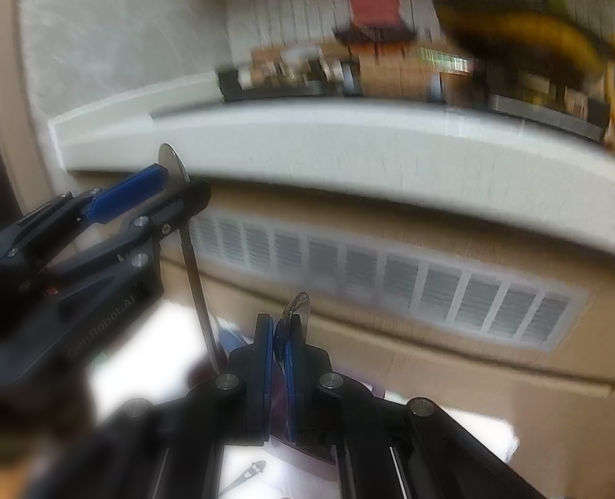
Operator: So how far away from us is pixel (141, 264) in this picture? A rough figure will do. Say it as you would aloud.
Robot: Four inches.
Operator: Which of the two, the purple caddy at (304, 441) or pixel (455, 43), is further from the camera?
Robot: Pixel (455, 43).
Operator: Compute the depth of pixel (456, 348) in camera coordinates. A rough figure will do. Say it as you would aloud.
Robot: Ten inches.
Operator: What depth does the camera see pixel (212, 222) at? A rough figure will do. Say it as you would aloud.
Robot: Thirteen inches.
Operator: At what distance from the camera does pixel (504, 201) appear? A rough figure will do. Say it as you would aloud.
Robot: Six inches.
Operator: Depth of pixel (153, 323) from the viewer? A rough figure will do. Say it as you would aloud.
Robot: Eighteen inches.
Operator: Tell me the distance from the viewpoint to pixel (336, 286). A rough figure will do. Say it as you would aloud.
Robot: Eleven inches.
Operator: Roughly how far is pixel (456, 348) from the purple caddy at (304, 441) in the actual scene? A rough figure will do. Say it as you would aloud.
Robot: Ten inches.
